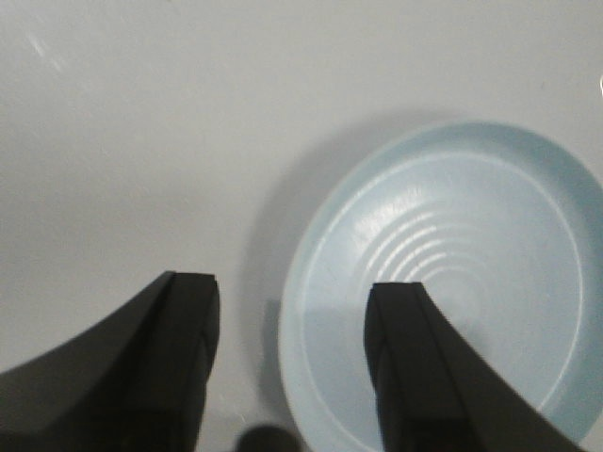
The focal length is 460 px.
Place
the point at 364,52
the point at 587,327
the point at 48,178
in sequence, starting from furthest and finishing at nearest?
the point at 587,327 → the point at 364,52 → the point at 48,178

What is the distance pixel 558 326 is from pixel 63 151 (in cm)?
25.8

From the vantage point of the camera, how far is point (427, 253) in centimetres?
22.9

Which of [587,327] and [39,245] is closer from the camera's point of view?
[39,245]

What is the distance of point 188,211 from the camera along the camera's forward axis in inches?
7.91

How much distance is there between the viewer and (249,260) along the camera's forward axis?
0.21m

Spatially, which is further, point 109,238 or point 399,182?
point 399,182

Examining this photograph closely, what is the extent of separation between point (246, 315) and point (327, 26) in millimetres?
135

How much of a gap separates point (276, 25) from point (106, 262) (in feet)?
0.41

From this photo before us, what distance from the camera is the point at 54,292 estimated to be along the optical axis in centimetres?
19.3

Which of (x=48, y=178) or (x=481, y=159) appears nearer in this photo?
(x=48, y=178)

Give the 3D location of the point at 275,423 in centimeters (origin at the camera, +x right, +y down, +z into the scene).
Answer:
(-1.3, 10.5, 22.3)

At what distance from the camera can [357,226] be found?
0.718ft

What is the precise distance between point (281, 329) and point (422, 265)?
0.08 m

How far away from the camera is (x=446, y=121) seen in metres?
0.22

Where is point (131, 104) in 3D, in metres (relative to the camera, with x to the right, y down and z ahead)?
(-0.070, -0.041, 0.190)

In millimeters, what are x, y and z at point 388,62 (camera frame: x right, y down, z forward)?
(39, -65, 212)

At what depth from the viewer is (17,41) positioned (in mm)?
177

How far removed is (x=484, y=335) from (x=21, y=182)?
22.7 cm

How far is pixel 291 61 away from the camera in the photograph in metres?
0.20

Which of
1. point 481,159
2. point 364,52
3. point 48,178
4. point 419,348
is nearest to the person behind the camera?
point 419,348

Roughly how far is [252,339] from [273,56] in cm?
12.8

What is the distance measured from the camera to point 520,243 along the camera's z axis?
0.788 ft
